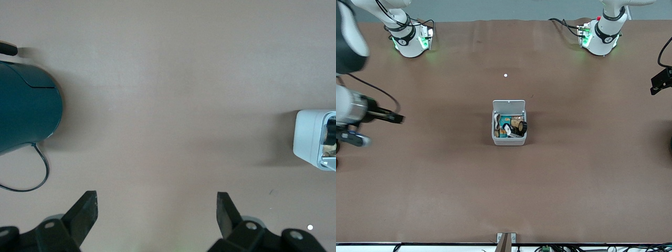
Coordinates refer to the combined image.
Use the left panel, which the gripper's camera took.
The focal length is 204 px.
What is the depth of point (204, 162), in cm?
63.1
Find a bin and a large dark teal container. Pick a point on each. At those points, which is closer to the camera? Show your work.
Bin: at (313, 139), depth ~ 51.8 cm
Large dark teal container: at (26, 107), depth ~ 45.0 cm
Depths: 45.0 < 51.8
Closer: large dark teal container
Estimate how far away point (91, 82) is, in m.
0.590
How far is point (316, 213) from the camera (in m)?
0.660
